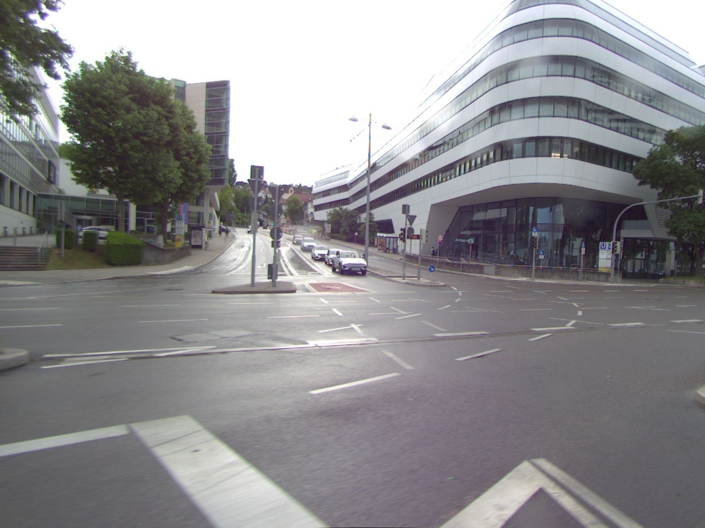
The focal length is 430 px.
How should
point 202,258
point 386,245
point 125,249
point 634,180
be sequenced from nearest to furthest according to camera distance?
point 125,249 → point 202,258 → point 634,180 → point 386,245

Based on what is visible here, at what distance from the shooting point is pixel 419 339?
921cm

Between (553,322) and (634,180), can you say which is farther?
(634,180)

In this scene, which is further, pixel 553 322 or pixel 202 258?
pixel 202 258

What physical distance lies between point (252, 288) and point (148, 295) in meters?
3.91

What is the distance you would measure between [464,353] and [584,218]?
212ft

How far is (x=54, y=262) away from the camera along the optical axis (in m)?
27.4

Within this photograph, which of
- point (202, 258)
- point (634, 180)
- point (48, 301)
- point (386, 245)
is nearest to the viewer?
point (48, 301)

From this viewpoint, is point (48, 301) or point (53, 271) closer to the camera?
point (48, 301)

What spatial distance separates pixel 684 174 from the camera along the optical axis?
3976cm

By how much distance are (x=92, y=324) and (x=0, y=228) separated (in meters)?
48.0

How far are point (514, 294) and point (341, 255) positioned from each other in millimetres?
14799

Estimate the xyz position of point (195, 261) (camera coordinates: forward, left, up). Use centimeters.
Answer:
(3702, 1314, 24)

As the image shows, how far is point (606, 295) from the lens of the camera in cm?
2106

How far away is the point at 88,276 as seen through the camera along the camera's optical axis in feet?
77.5

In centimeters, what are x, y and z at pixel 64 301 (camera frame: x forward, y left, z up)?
(1423, 915, -114)

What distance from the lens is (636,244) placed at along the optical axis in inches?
2479

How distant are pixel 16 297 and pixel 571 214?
203ft

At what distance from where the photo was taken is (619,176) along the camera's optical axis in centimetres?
4579

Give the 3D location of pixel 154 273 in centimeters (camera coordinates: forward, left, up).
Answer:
(2810, 1252, -57)

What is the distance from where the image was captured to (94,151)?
34.1 m

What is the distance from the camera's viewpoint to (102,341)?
842 cm

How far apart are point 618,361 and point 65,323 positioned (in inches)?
453
